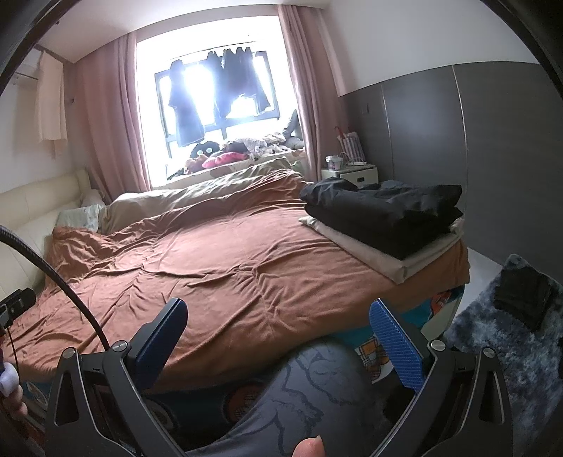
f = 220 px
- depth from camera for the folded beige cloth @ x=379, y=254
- Roughly 428 mm from the viewpoint.
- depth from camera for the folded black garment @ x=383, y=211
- Roughly 402 mm from the viewpoint.
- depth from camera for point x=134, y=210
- Roughly 1111 mm from the viewpoint.
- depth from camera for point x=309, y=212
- Roughly 660 mm from the viewpoint.
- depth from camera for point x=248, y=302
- Roughly 403 mm from the viewpoint.
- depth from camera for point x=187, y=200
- Roughly 1170 mm from the viewpoint.
